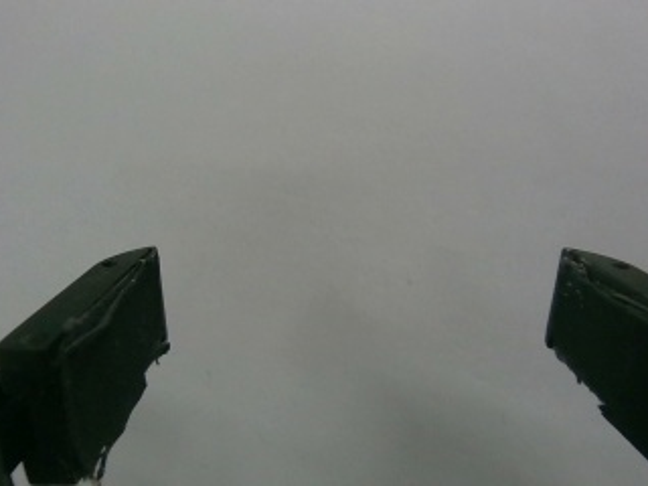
**Question:** How far off is the spot at pixel <262, 191> from whoever took this picture? (in millimetres)
**Answer:** 185mm.

**Question:** What is the direct line distance between the spot at pixel <438, 144> and the spot at pixel <535, 288>? (in millimetres)
**Answer:** 76mm.

**Question:** Between the spot at pixel <282, 403> and the spot at pixel <535, 288>, which is at greater depth?
**Answer:** The spot at pixel <535, 288>.

**Question:** Which sits in front relative to the camera, the spot at pixel <406, 456> or the spot at pixel <438, 144>?
**Answer:** The spot at pixel <406, 456>.

**Question:** I need to know if the spot at pixel <229, 345> is closer than 300mm to the camera. True or false?
**Answer:** True.

